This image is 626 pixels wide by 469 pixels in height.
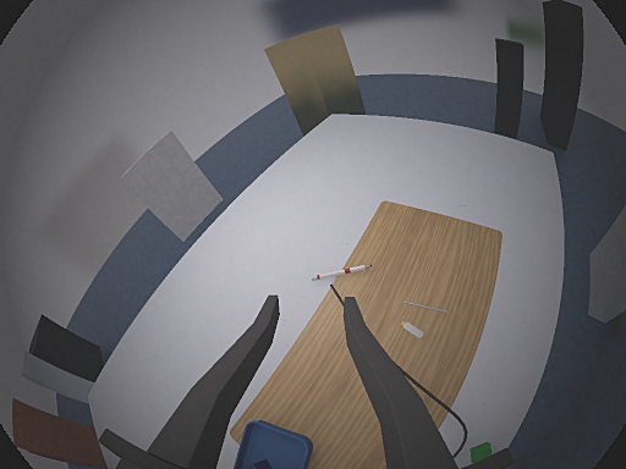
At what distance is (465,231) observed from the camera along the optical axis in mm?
397

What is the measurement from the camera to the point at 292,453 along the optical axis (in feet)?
0.81

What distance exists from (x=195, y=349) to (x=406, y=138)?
2.818 feet

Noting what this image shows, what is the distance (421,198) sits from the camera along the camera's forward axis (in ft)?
1.61

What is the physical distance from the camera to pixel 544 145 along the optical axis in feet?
4.23

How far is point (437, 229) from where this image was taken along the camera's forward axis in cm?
42.7

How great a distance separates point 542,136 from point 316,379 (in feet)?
9.69

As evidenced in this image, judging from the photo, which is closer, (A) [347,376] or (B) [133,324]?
(A) [347,376]

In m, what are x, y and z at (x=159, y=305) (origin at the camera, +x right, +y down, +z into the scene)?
(-0.479, 0.223, 0.574)

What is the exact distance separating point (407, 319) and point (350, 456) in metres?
0.25

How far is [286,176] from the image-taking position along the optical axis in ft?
2.43

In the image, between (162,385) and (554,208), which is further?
(162,385)

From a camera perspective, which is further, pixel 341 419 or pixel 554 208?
pixel 554 208

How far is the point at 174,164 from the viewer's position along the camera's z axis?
1.86 metres

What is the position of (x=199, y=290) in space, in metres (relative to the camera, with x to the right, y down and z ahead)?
(-0.308, 0.152, 0.555)

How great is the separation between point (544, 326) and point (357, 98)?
8.463 feet

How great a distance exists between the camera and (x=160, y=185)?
1828mm
